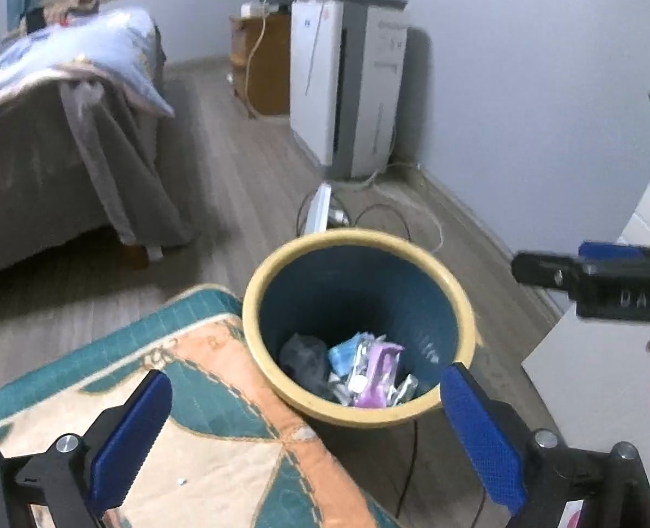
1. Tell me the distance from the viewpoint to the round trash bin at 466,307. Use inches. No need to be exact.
around 14in
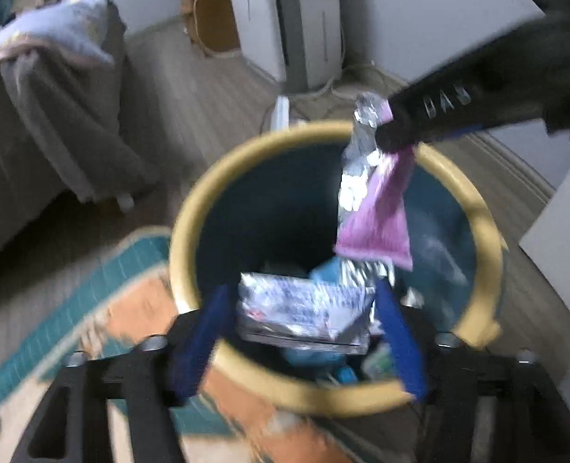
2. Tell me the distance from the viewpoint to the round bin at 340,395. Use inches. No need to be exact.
around 6in
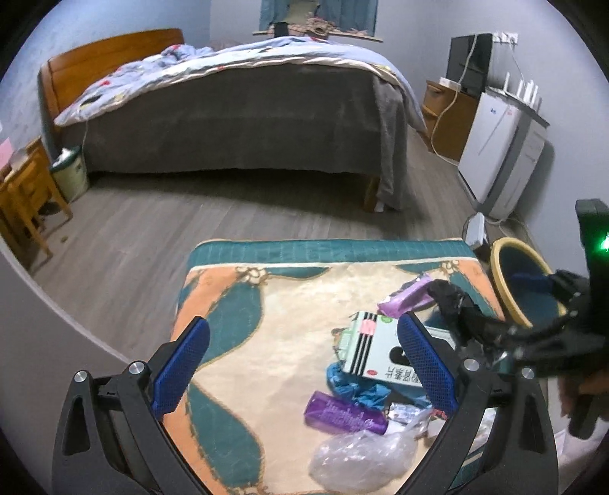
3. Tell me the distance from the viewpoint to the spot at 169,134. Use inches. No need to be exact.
around 29in
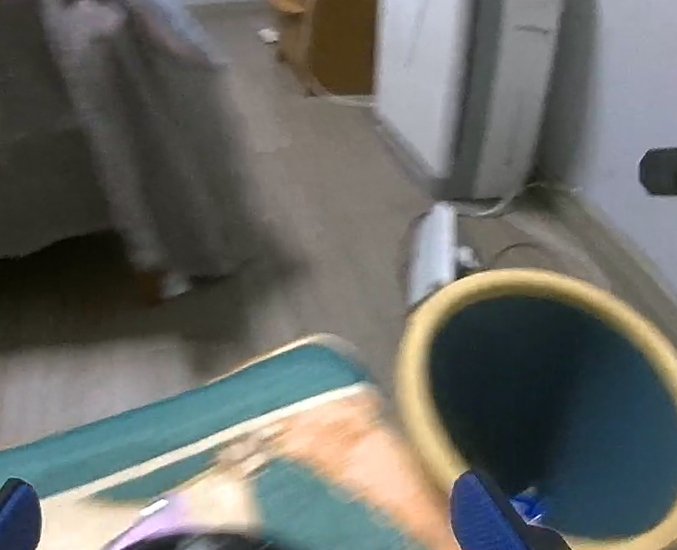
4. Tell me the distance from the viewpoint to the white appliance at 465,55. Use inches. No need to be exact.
around 34in
